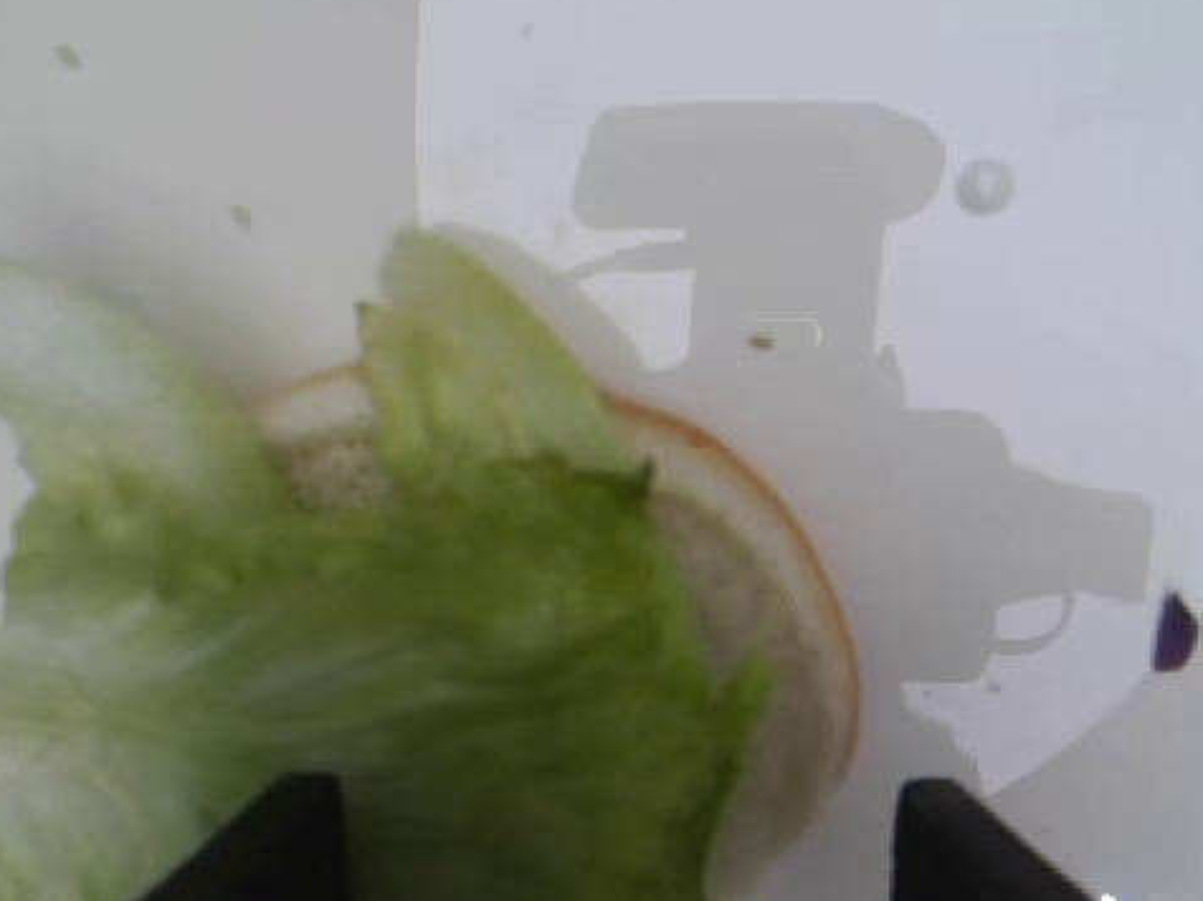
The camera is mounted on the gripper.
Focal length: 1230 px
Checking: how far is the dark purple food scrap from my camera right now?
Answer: Looks like 147mm.
